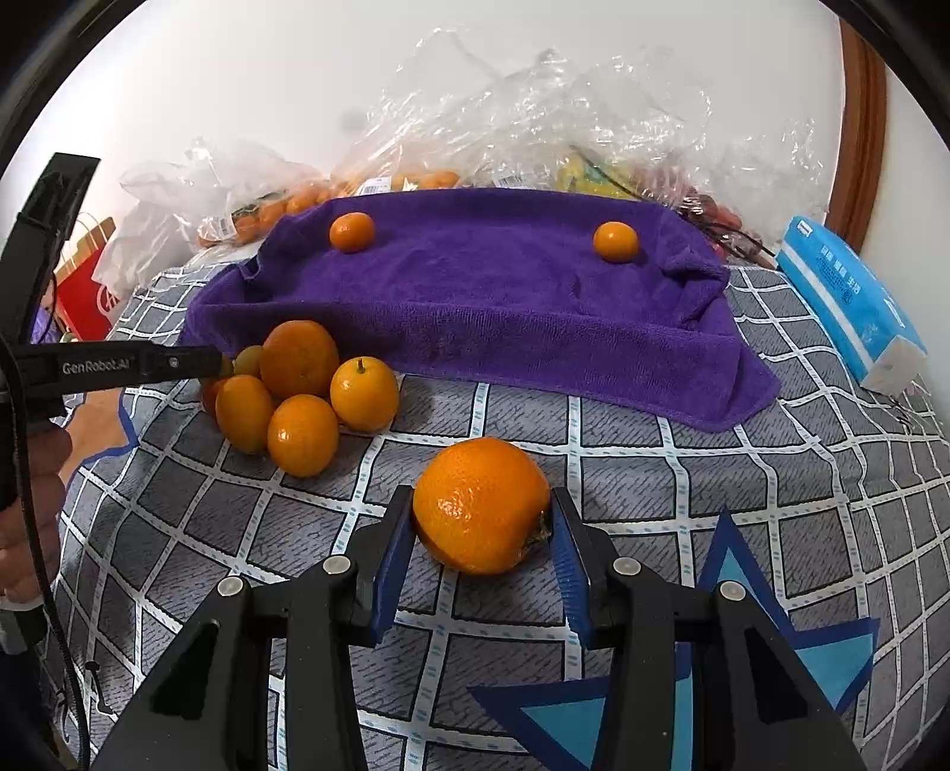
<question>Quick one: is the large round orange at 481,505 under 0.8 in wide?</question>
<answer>No.</answer>
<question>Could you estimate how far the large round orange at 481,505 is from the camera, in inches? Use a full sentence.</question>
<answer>The camera is 3.8 in from the large round orange at 481,505.</answer>
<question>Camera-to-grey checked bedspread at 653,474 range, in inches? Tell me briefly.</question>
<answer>5.1 in, roughly.</answer>
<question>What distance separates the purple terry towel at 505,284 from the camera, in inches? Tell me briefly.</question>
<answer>Around 9.0 in.</answer>
